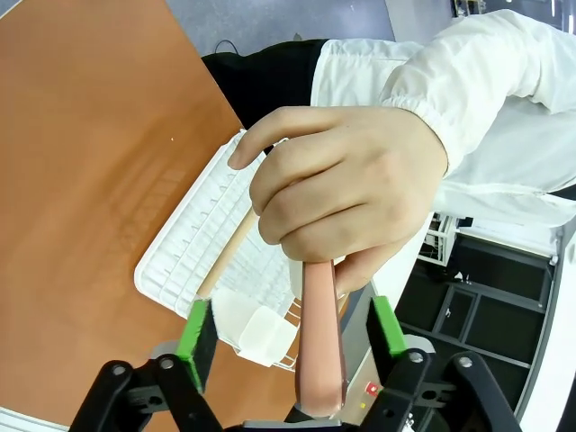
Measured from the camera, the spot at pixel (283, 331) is 52.0 centimetres away.
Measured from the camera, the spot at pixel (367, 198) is 17.5 centimetres away.
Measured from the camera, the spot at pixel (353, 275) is 20.0 centimetres away.
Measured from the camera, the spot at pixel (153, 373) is 9.2 centimetres away.
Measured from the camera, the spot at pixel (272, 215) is 18.7 centimetres away.
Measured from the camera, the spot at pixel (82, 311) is 37.2 centimetres away.
